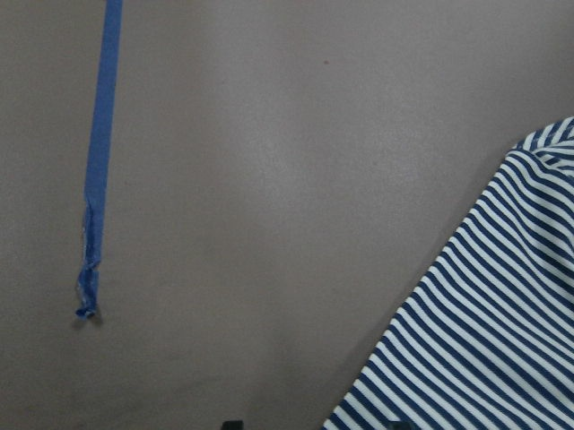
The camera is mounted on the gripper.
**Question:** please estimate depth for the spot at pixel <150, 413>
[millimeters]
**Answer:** 158

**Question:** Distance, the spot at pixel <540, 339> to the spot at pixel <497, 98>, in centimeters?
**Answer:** 13.7

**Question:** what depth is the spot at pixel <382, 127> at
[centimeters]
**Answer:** 22.5

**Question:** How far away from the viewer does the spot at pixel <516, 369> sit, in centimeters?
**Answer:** 17.2

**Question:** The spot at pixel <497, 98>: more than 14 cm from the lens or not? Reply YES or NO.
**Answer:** YES.

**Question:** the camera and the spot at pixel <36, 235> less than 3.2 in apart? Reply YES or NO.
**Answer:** NO.

